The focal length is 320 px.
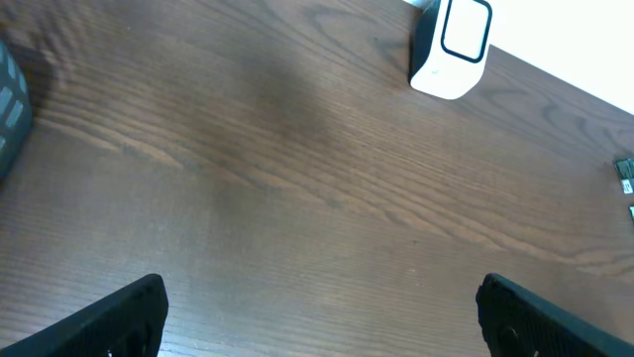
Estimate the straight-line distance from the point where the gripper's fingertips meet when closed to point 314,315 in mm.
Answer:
276

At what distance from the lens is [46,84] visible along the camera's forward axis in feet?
1.007

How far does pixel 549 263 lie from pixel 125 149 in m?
0.589

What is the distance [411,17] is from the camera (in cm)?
49.9

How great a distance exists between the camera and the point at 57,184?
0.292m

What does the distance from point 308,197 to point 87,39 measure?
285 millimetres

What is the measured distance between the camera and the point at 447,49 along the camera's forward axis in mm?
415

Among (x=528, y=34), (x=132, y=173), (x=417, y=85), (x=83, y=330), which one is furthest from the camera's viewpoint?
(x=528, y=34)

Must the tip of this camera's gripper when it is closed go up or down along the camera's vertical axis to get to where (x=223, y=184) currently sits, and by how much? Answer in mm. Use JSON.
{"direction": "up", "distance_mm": 28}

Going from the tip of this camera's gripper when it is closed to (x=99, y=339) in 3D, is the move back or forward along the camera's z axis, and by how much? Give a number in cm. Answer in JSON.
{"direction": "back", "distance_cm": 2.6}

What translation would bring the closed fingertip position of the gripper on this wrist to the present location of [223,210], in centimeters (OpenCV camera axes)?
(-10.1, -0.1, 24.3)

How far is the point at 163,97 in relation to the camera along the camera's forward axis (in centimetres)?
34.3

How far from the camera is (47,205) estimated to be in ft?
0.939

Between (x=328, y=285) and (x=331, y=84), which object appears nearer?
(x=328, y=285)

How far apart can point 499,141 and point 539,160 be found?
0.286 feet

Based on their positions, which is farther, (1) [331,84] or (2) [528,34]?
(2) [528,34]

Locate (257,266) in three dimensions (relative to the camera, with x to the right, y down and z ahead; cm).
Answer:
(-6.6, 9.1, 33.8)

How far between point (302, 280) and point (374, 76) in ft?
0.940

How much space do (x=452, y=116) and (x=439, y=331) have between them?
0.300 meters

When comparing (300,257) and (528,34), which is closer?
(300,257)

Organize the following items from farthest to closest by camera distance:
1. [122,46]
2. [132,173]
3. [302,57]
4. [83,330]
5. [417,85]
[417,85], [302,57], [122,46], [132,173], [83,330]

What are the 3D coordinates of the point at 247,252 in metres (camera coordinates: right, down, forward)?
(-0.076, 0.076, 0.337)

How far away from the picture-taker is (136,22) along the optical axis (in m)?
0.351

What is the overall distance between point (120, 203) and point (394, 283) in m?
0.311

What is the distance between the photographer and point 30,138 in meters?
0.293

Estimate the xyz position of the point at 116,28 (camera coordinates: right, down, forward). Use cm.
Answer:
(-21.9, -16.2, 34.1)

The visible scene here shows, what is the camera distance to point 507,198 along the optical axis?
0.484 m
